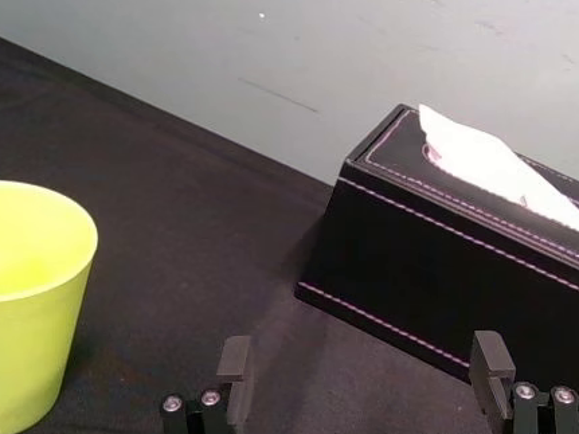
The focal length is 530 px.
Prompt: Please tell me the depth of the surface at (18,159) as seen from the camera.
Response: 36.0 cm.

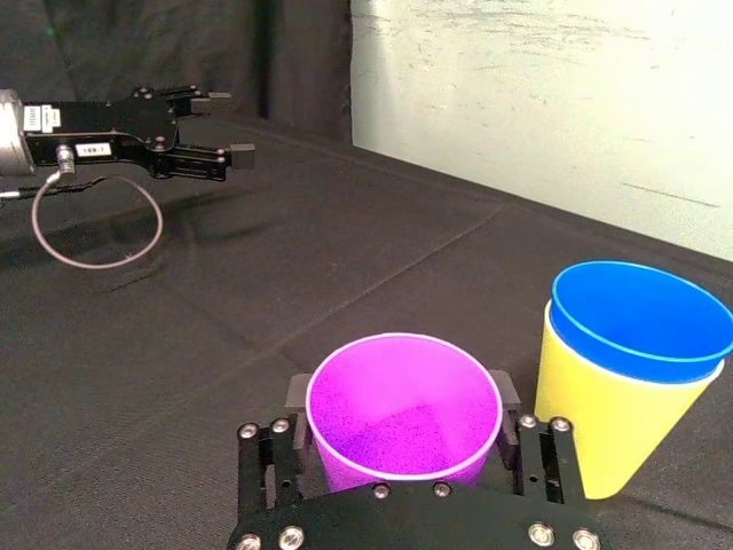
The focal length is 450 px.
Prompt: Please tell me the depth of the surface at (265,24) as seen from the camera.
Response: 78.9 cm.

